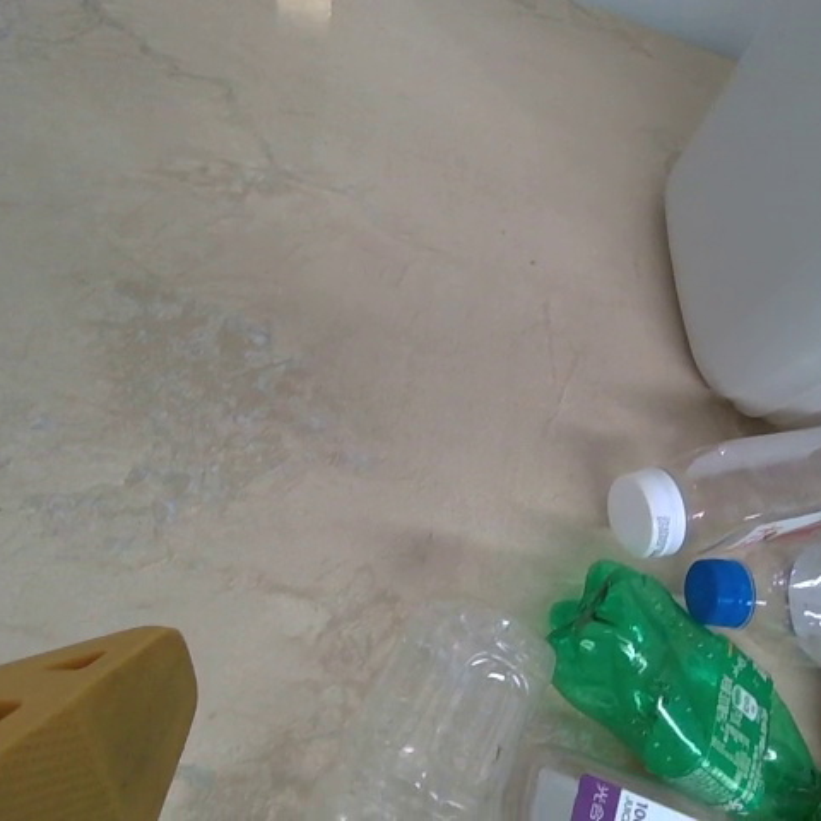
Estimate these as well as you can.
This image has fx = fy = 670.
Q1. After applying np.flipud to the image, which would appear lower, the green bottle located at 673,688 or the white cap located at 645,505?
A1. the white cap

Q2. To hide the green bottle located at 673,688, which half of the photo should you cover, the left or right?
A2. right

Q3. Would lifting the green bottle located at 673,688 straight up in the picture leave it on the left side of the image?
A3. no

